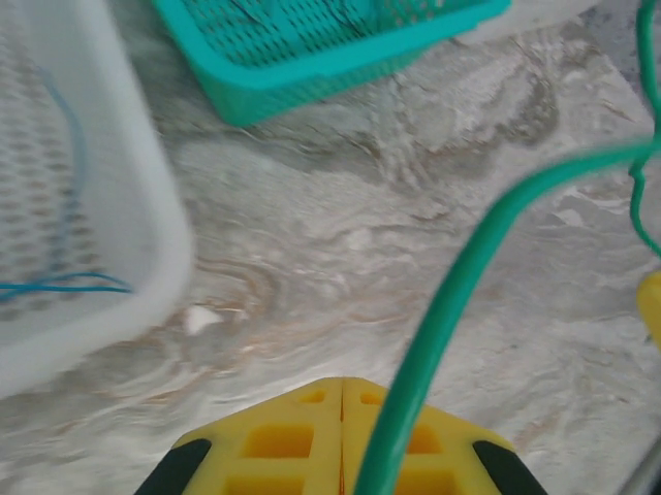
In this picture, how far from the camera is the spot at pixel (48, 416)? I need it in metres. 0.23 m from the camera.
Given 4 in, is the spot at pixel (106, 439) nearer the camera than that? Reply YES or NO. NO
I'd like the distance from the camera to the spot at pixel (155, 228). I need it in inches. It's roughly 7 in from the lens.
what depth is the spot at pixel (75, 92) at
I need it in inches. I'd say 10 in.
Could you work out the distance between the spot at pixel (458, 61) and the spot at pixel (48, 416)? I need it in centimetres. Close to 45 cm.
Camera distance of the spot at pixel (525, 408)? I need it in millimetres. The camera is 324 mm from the spot at pixel (525, 408).
